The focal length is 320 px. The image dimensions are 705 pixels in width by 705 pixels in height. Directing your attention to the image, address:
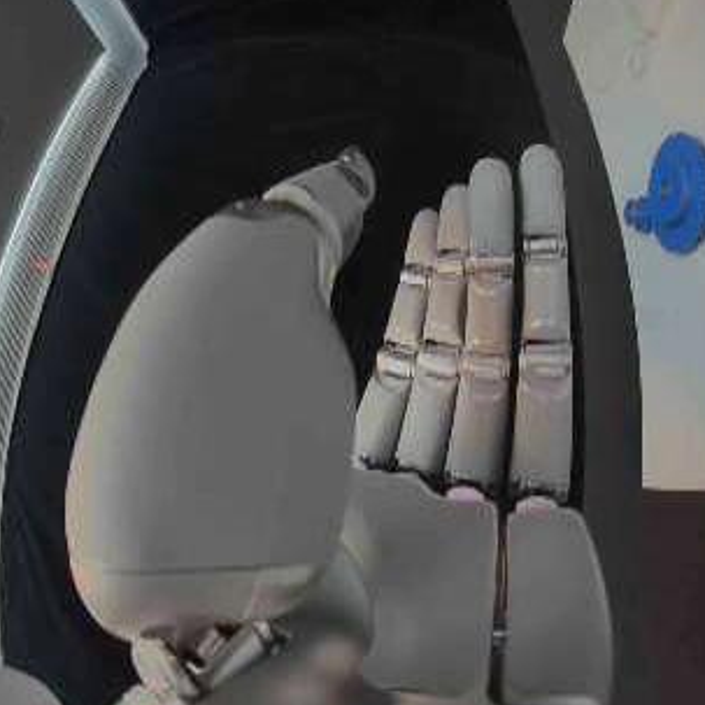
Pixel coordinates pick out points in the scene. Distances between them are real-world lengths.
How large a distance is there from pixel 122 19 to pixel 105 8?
10.7cm

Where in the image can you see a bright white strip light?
(36,254)

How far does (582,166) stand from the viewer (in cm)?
27.2

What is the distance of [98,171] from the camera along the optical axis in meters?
0.986

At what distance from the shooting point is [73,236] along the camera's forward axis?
945 mm

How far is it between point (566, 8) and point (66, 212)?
162.8 cm

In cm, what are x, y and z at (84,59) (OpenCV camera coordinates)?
(-124.9, -103.9, 84.0)

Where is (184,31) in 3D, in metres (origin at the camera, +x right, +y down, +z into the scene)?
(-0.802, -1.209, 1.029)

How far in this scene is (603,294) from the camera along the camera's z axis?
0.251 m

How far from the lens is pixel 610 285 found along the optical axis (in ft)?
0.774

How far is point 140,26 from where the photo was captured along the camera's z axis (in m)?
1.028

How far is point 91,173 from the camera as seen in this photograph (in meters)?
1.004

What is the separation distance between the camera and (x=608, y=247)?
9.28 inches
